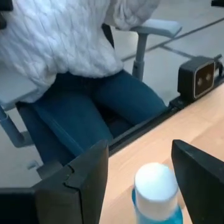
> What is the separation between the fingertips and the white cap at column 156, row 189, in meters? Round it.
Around 0.02 meters to the white cap at column 156, row 189.
